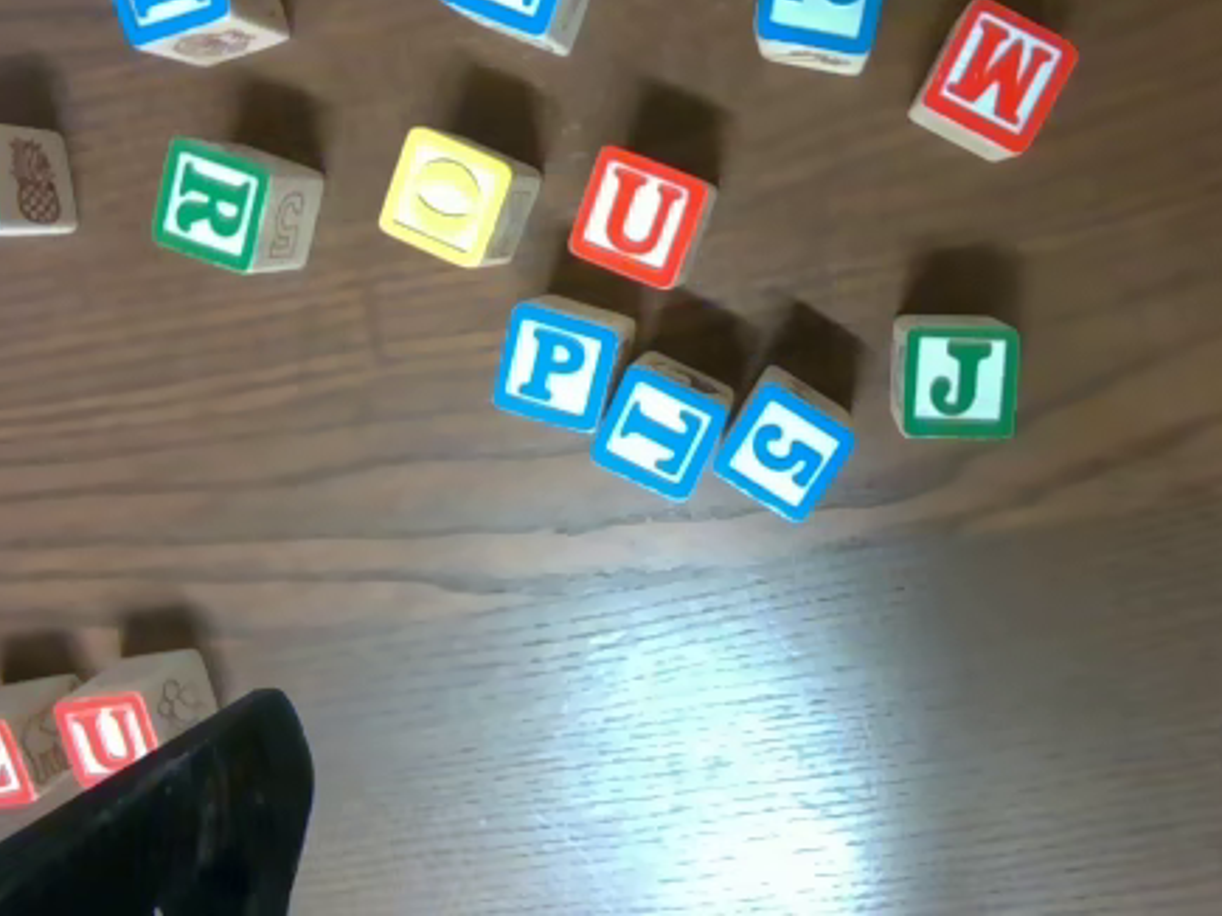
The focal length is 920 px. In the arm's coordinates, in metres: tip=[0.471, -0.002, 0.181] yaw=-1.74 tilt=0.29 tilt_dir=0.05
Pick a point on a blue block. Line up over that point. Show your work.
Blue block: pixel (787, 448)
Going straight down, the gripper lands at: (777, 450)
Gap right in the image ≈ 0.002 m
Gap up in the image ≈ 0.001 m
Image right, in the arm's axes = (cos(yaw), sin(yaw)) = (cos(-1.74), sin(-1.74)) = (-0.168, -0.986)
Image up, in the arm's axes = (-sin(yaw), cos(yaw)) = (0.986, -0.168)
Move = gap right × image right + gap up × image up = 0.002 × (-0.168, -0.986) + 0.001 × (0.986, -0.168) = (0.001, -0.002) m
Goal = tip + move = (0.471, -0.002) + (0.001, -0.002) = (0.472, -0.004) m
Distance to move = √(0.001² + (-0.002)²) = 0.002 m
Lined up already (within 0.02 m)? 0.002 < 0.02, so yes
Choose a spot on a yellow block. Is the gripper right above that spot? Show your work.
Yellow block: pixel (450, 184)
Going straight down, the gripper lands at: (777, 450)
Gap right in the image ≈ -0.088 m
Gap up in the image ≈ 0.071 m
Image right, in the arm's axes = (cos(yaw), sin(yaw)) = (cos(-1.74), sin(-1.74)) = (-0.168, -0.986)
Image up, in the arm's axes = (-sin(yaw), cos(yaw)) = (0.986, -0.168)
Move = gap right × image right + gap up × image up = -0.088 × (-0.168, -0.986) + 0.071 × (0.986, -0.168) = (0.085, 0.075) m
Goal = tip + move = (0.471, -0.002) + (0.085, 0.075) = (0.556, 0.073) m
Distance to move = √(0.085² + 0.075²) = 0.113 m
Lined up (within 0.02 m)? 0.113 ≥ 0.02, so no
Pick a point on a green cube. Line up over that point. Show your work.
Green cube: pixel (956, 352)
Going straight down, the gripper lands at: (777, 450)
Gap right in the image ≈ 0.047 m
Gap up in the image ≈ 0.028 m
Image right, in the arm's axes = (cos(yaw), sin(yaw)) = (cos(-1.74), sin(-1.74)) = (-0.168, -0.986)
Image up, in the arm's axes = (-sin(yaw), cos(yaw)) = (0.986, -0.168)
Move = gap right × image right + gap up × image up = 0.047 × (-0.168, -0.986) + 0.028 × (0.986, -0.168) = (0.020, -0.051) m
Goal = tip + move = (0.471, -0.002) + (0.020, -0.051) = (0.491, -0.053) m
Distance to move = √(0.020² + (-0.051)²) = 0.055 m
Lined up already (within 0.02 m)? 0.055 ≥ 0.02, so no
